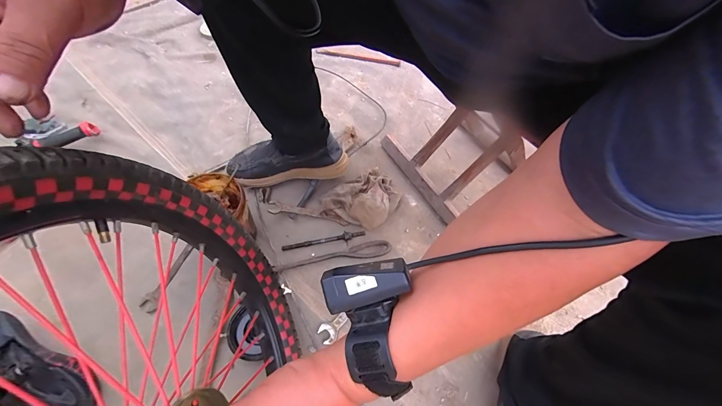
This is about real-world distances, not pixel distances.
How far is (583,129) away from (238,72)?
17.48 inches

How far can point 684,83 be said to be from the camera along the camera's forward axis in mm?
125

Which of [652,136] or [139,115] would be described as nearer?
[652,136]

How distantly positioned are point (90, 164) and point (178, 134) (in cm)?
63.4

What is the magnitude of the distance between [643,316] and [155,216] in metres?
0.429

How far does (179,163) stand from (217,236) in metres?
0.451

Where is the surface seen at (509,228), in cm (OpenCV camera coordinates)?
(10.2, 1.8, 21.3)

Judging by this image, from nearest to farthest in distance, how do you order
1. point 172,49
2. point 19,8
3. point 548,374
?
point 19,8
point 548,374
point 172,49

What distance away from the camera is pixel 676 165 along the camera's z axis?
0.134 meters

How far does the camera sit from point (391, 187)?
670 mm

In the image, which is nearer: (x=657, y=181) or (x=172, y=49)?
(x=657, y=181)

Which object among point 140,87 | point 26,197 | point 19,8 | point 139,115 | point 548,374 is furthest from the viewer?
point 140,87

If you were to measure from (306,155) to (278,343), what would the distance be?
35.2cm

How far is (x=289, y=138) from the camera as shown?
569mm

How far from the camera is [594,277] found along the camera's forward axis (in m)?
0.196

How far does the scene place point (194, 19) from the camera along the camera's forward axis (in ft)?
3.652

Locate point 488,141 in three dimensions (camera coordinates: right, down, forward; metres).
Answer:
(0.320, -0.154, 0.773)

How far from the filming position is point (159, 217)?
0.314 meters

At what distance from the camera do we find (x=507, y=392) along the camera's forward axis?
0.410 m

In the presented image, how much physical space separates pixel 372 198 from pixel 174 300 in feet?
1.401

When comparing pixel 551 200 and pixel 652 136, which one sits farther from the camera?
pixel 551 200

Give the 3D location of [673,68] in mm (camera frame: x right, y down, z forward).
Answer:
(130, -56, 128)

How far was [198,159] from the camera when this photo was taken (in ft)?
2.439
